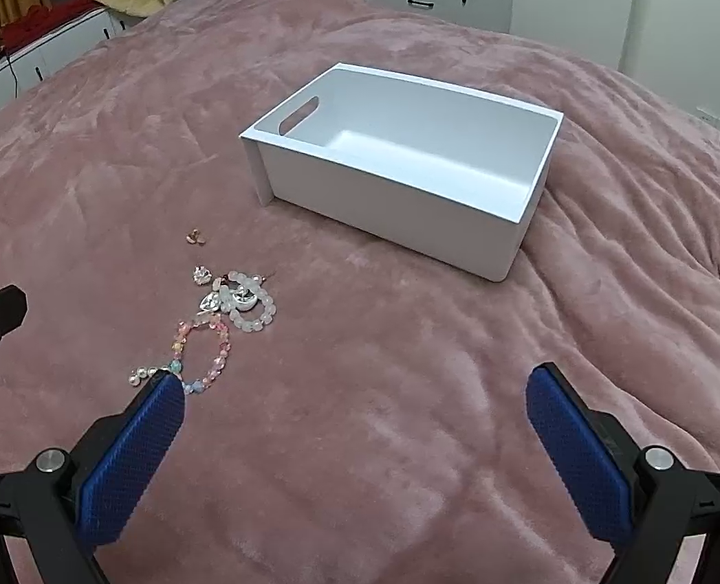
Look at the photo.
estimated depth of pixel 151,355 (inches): 14.7
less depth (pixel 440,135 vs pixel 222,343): pixel 222,343
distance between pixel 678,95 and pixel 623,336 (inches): 46.5
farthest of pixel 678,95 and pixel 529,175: pixel 678,95
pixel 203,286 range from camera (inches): 16.4
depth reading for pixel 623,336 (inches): 12.4
